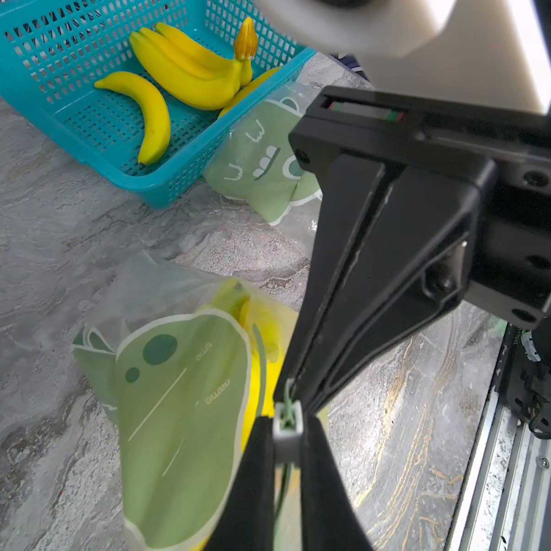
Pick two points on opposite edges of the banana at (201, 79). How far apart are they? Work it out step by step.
Actual size ~ 13.5 cm
Opposite edges: (140, 63), (238, 89)
Apparent size = sqrt((238 - 140)**2 + (89 - 63)**2) = 101 px
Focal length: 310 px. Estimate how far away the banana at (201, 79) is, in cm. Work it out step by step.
Distance = focal length * actual size / apparent size = 310 * 13.5 / 101 = 41.4 cm
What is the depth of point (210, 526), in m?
0.173
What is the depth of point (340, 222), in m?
0.105
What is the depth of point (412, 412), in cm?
35.2
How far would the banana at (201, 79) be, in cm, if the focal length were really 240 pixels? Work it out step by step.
Distance = focal length * actual size / apparent size = 240 * 13.5 / 101 = 32.1 cm
